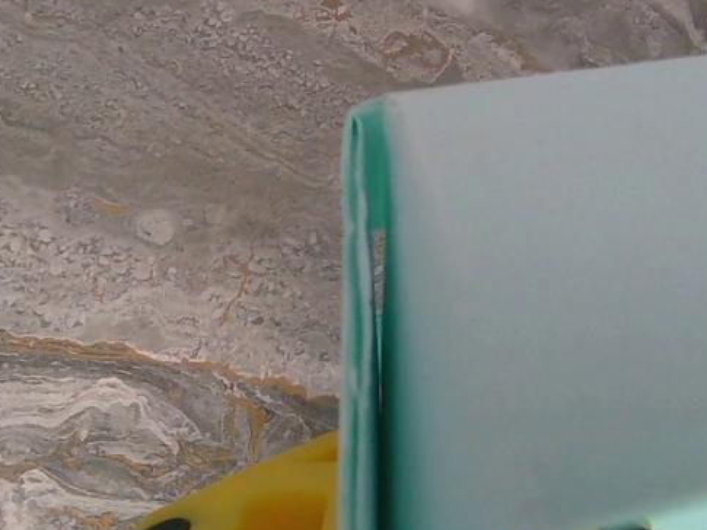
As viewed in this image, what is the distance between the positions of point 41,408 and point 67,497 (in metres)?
0.026

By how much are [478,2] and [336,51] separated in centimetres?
5.0

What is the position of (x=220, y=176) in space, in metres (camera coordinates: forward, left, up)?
(0.168, 0.039, 0.026)

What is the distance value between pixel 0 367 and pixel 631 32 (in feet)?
0.726

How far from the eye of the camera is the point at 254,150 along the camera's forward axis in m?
0.170

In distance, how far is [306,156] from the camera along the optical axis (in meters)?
0.172

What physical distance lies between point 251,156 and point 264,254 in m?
0.029

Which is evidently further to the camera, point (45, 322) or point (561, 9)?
point (561, 9)

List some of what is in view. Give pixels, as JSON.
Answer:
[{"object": "pale aqua-blue thin-card paper box", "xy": [608, 318]}]

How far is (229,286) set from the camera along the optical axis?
169mm

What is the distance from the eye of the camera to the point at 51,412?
6.40 inches

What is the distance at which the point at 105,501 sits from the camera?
0.542 feet

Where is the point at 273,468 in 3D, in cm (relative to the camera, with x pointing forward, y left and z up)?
(7.6, 1.0, -2.7)

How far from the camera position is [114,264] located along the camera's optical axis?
16.4cm

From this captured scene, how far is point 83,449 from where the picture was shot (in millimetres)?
164

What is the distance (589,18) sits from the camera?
185mm

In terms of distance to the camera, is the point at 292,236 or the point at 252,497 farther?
the point at 292,236

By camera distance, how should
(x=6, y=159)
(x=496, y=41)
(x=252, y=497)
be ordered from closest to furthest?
(x=252, y=497) < (x=6, y=159) < (x=496, y=41)
